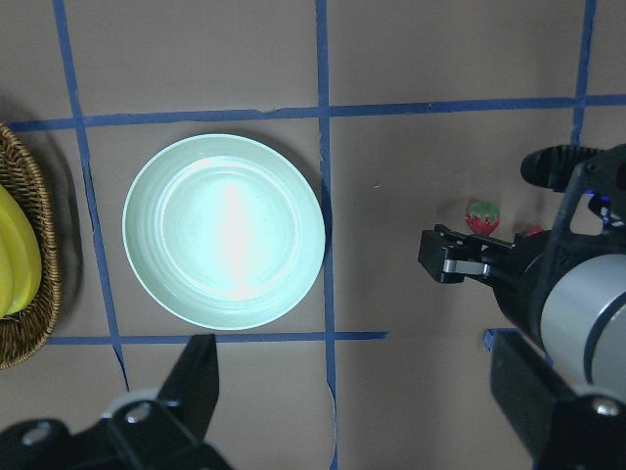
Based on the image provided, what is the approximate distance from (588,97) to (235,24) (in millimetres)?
332

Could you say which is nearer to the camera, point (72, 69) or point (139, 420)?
point (139, 420)

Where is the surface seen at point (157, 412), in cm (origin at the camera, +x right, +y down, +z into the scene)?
(-3.6, 3.9, 10.0)

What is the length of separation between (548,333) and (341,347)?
0.944ft

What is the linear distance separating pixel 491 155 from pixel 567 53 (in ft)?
0.360

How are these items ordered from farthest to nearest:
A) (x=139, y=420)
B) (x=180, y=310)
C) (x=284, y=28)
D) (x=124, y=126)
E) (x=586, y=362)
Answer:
(x=180, y=310), (x=124, y=126), (x=284, y=28), (x=586, y=362), (x=139, y=420)

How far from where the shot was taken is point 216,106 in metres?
0.436

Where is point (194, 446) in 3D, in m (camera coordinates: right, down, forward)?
(-0.023, 0.038, 0.082)

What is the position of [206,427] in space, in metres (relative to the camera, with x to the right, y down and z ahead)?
(-0.033, 0.056, 0.132)

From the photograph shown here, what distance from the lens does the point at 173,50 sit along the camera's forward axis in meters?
0.423

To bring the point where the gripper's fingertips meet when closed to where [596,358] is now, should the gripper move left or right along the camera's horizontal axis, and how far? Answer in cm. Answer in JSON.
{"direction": "right", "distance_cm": 11.6}

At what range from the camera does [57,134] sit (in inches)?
17.62

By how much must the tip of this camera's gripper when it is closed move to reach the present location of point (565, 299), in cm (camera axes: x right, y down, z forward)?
(11.4, -0.5, 7.5)

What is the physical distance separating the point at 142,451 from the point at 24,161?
1.439 feet

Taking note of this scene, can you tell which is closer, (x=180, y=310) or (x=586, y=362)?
(x=586, y=362)

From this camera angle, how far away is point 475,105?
428mm

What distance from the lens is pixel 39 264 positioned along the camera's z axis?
457mm

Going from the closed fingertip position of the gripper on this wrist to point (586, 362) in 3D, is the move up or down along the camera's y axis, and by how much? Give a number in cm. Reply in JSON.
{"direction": "down", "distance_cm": 2.3}

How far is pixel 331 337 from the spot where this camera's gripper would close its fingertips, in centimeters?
34.9

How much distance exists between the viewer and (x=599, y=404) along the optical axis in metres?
0.101

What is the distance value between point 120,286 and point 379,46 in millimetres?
359

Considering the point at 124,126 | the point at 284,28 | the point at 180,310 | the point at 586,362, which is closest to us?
the point at 586,362

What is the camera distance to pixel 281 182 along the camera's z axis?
0.444 metres

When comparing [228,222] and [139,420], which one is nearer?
[139,420]

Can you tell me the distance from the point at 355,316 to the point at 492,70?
278 mm

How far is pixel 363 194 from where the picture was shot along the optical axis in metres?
0.455

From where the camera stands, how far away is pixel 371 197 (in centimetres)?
45.6
